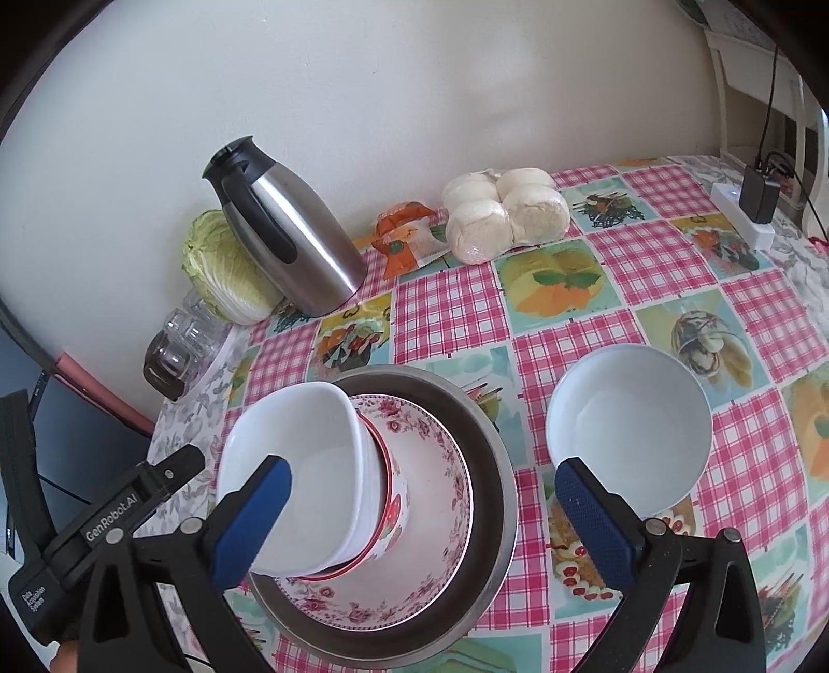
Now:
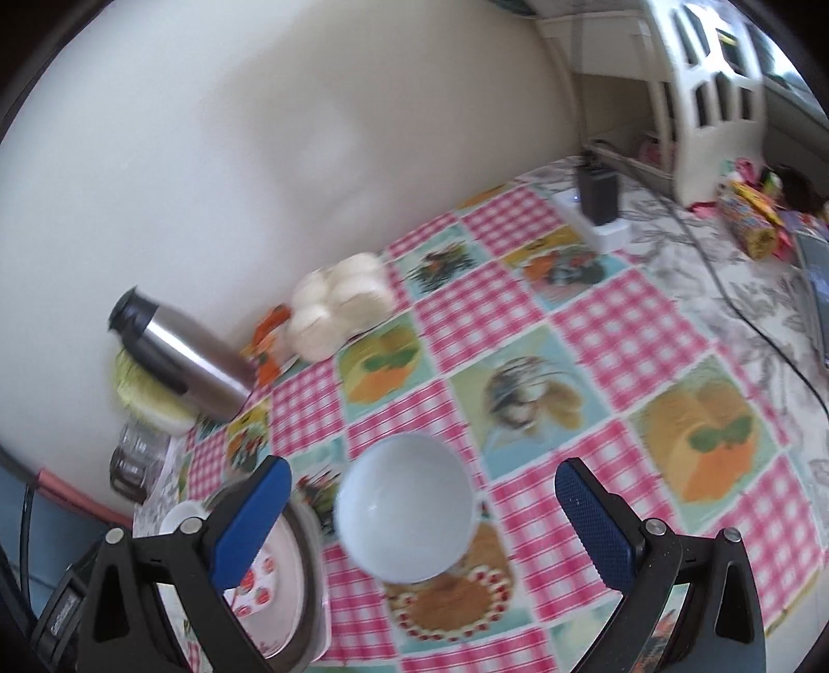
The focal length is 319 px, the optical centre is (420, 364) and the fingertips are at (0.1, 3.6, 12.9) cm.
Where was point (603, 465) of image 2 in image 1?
[765, 425]
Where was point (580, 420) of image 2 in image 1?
[749, 380]
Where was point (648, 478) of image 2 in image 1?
[792, 446]
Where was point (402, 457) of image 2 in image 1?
[629, 370]
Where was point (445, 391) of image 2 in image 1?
[633, 321]
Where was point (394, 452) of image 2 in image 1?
[622, 362]
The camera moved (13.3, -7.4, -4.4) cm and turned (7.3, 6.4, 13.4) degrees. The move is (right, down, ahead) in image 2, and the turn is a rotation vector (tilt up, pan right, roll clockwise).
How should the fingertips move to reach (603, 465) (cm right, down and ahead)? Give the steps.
Same point in image 1: (765, 425)
Lens distortion: too large to triangulate
Depth ≈ 21.0 cm
Right of the camera ≈ 14.2 cm
Down from the camera ≈ 7.8 cm
From the fingertips = (right, down, depth) - fingertips = (14.2, 7.8, 21.0) - (0.1, 3.6, 12.9) = (14.1, 4.2, 8.1) cm
If I closed now, would that point be between the fingertips? no
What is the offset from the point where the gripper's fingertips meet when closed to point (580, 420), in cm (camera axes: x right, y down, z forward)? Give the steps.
Same point in image 1: (749, 380)
Lens distortion: too large to triangulate
Depth ≈ 23.8 cm
Right of the camera ≈ 13.2 cm
Down from the camera ≈ 4.6 cm
From the fingertips = (right, down, depth) - fingertips = (13.2, 4.6, 23.8) - (0.1, 3.6, 12.9) = (13.1, 1.0, 10.9) cm
If I closed now, would that point be between the fingertips? no
